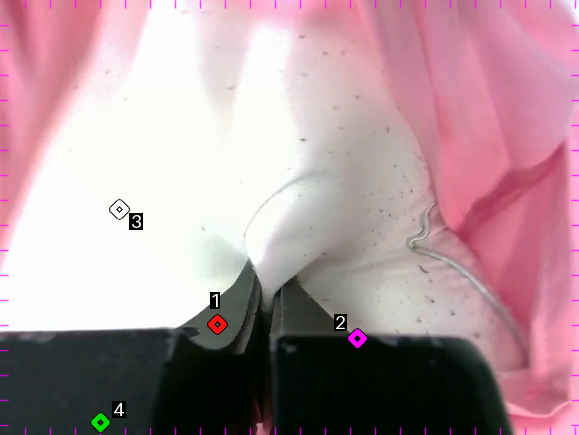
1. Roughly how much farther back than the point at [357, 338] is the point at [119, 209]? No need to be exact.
About 13 cm
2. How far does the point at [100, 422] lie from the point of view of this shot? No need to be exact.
About 3 cm
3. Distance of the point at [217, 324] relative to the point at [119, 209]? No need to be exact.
About 11 cm
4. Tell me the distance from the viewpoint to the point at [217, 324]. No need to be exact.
About 8 cm
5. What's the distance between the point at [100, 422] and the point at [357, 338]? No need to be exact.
About 2 cm
